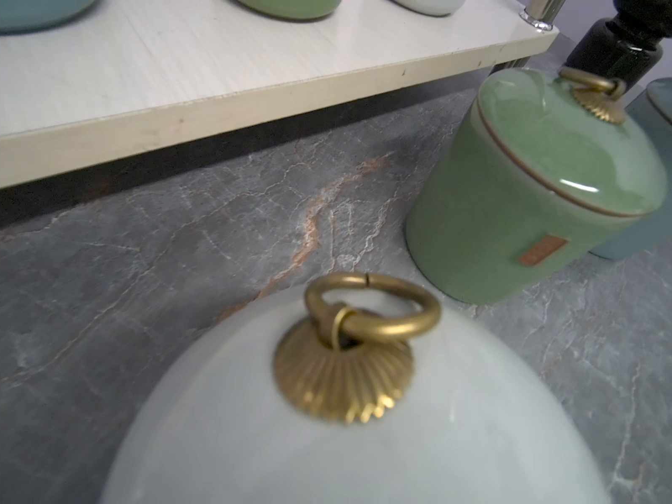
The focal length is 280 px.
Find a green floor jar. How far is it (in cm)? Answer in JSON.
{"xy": [548, 174], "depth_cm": 9.8}
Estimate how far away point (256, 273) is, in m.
0.14
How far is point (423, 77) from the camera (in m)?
0.18
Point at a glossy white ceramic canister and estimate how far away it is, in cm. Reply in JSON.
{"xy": [455, 433], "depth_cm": 4.8}
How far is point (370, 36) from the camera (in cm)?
15.8
